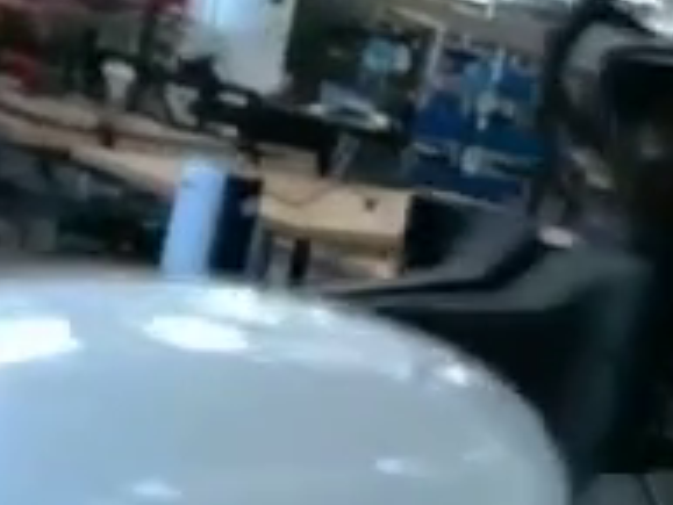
Q1. What distance separates the spot at <242, 182> from the camera? No need to be exact.
A1. 2.3 m

Q2. Tell me how far it is between the spot at <130, 363> and the spot at <33, 203>. No need to be exact.
A2. 3.4 m

Q3. I need to know if the globe at <176, 489> is closer than 0.064 m to the camera. Yes or no?
A3. no

Q4. Which is the more faraway one, the spot at <130, 151> or the spot at <224, 8>?
A4. the spot at <224, 8>

Q5. distance from camera to the spot at <71, 148>? No need to be exact.
A5. 3.0 m

Q6. depth of the spot at <33, 203>
No need to be exact.
A6. 3.5 m

Q7. Which is nearest the camera out of the spot at <130, 363> and the spot at <660, 141>?
A7. the spot at <130, 363>

